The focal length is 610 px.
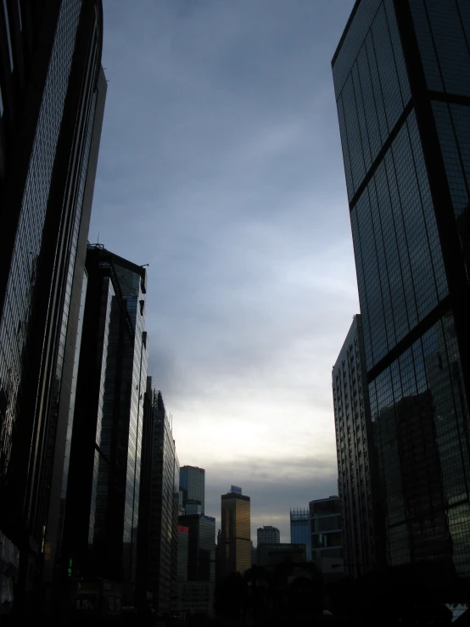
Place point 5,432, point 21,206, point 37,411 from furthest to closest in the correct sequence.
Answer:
point 37,411 > point 5,432 > point 21,206

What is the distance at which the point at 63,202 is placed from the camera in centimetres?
7569

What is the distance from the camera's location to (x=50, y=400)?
257 ft

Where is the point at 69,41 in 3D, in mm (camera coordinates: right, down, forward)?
(-20054, -32927, 73688)

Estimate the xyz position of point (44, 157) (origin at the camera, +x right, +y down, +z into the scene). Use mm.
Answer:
(-19015, -15584, 60844)

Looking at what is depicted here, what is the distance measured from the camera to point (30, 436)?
66.2 m

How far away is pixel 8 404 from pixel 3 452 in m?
5.13

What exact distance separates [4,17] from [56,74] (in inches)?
944

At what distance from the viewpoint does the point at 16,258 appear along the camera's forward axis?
49.6m

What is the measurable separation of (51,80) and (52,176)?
601 inches

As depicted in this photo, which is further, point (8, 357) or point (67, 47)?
point (67, 47)

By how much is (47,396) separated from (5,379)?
24.0 metres

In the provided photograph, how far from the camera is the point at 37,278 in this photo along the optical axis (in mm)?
68375

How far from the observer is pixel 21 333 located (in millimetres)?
59406

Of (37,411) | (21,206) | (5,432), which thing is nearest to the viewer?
(21,206)

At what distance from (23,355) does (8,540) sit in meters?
18.6

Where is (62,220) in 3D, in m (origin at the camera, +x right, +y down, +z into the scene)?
(-21.72, -11.74, 76.69)

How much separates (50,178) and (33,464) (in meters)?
32.7

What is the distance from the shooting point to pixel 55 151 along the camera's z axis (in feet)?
239

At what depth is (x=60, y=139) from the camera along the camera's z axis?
78000 millimetres

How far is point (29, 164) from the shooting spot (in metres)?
48.6

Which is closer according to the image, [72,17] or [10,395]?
[10,395]

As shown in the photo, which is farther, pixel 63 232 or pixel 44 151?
pixel 63 232
